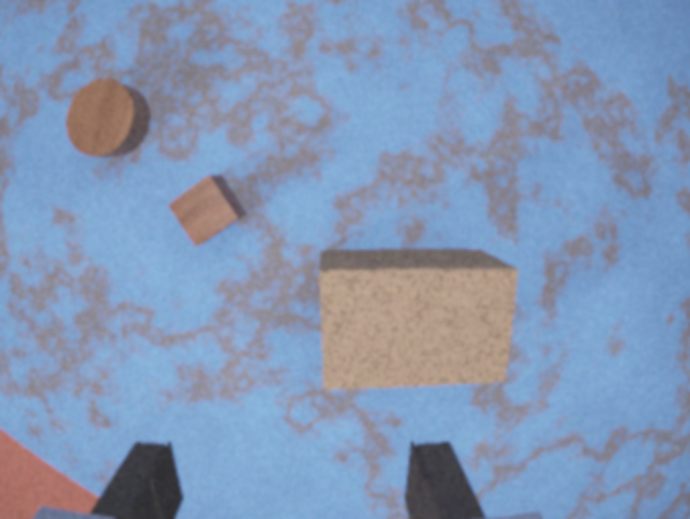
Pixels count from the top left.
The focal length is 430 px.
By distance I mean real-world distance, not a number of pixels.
Operator: Measure pixel (145, 340) to pixel (688, 515), straight line.
Robot: 58.3 centimeters
Operator: How far is the cylinder located at (107, 119) from where the picture was taken?
Robot: 20.0 centimeters
Operator: Looking at this photo, what's the depth of the block located at (207, 209)?
Robot: 21.0 centimeters
Operator: Out of pixel (380, 144) and the box located at (415, 317), which is closer in?
Robot: The box located at (415, 317)
Operator: I need to know which of pixel (323, 41) and pixel (688, 515) is farther from the camera.
Robot: Pixel (688, 515)
